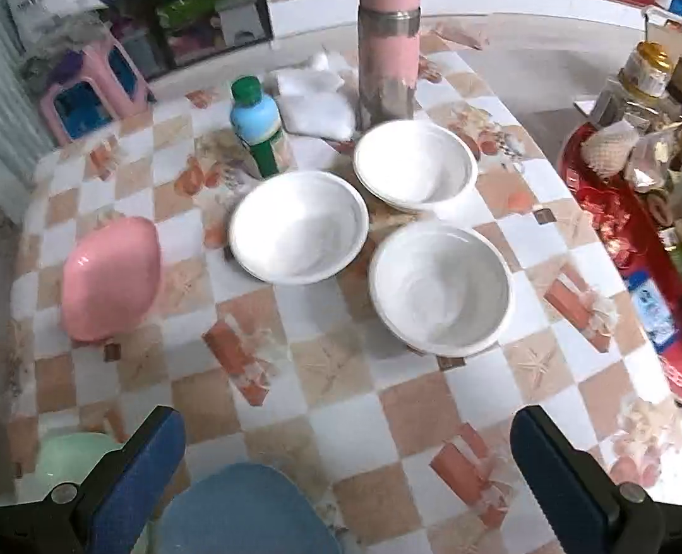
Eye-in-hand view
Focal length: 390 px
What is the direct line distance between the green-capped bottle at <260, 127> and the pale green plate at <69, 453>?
15.0 inches
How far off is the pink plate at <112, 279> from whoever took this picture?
Roughly 15.3 inches.
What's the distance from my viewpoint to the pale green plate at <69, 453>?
11.3 inches.
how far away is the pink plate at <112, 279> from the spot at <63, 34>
roughly 42.5 inches
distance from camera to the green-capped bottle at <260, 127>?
The camera is 14.4 inches from the green-capped bottle at <260, 127>.
